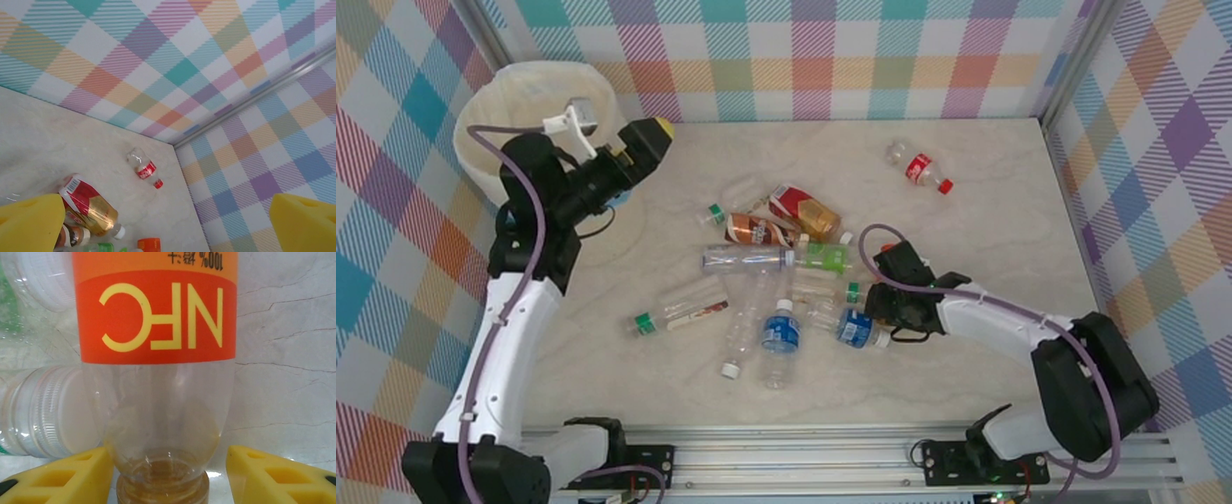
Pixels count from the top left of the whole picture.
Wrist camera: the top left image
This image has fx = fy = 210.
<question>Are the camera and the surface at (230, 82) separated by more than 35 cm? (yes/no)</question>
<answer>yes</answer>
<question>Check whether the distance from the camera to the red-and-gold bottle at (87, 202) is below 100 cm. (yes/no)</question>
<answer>yes</answer>
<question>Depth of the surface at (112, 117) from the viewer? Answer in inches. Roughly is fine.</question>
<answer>28</answer>
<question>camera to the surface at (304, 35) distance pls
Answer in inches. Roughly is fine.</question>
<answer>26</answer>
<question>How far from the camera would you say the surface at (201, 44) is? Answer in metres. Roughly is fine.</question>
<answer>0.57</answer>
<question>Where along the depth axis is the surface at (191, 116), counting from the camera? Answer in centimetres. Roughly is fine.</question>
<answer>88</answer>
